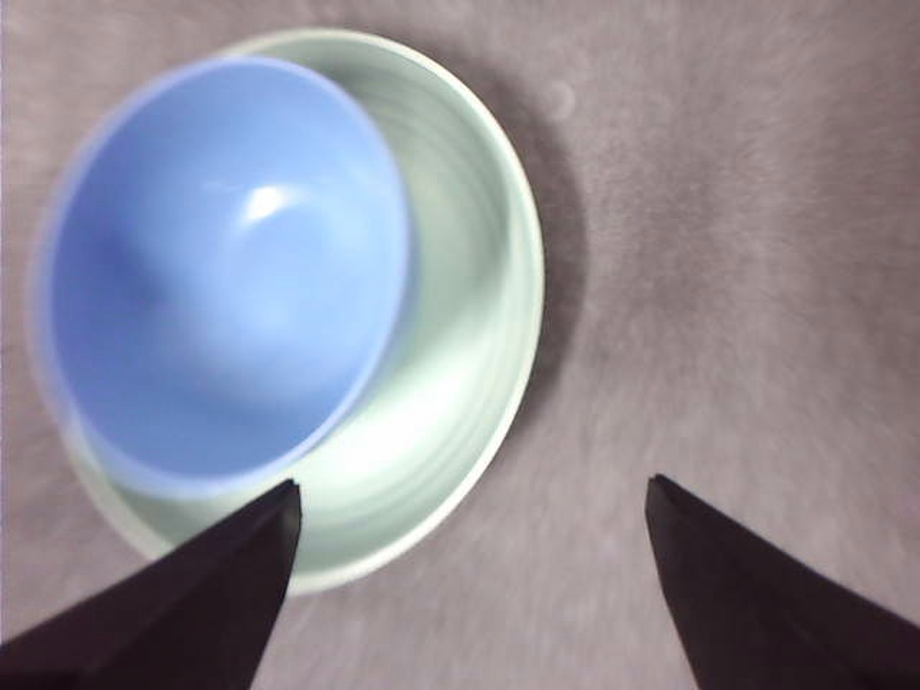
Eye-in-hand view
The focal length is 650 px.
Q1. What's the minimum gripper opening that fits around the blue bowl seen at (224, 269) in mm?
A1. Around 138 millimeters.

